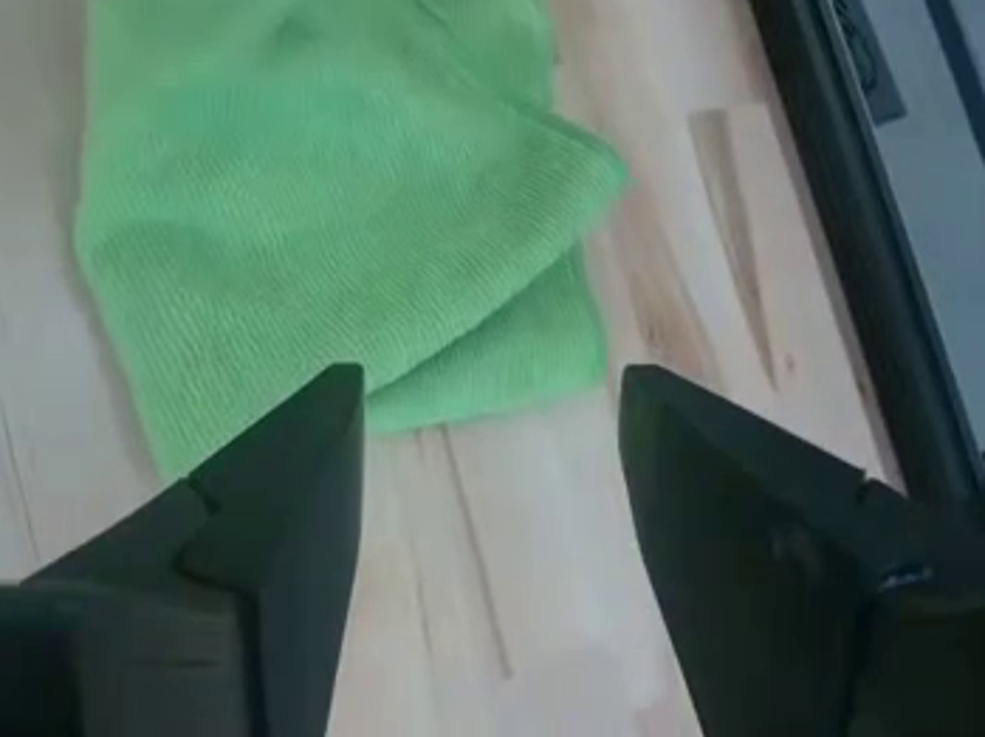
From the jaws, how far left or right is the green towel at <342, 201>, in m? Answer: left: 0.030 m
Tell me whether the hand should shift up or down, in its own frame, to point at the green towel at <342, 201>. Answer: down
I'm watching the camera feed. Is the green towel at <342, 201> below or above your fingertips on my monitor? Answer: above
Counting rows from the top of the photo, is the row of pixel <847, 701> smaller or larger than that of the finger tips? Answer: larger
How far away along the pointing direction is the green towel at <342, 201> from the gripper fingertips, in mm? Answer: 154 mm
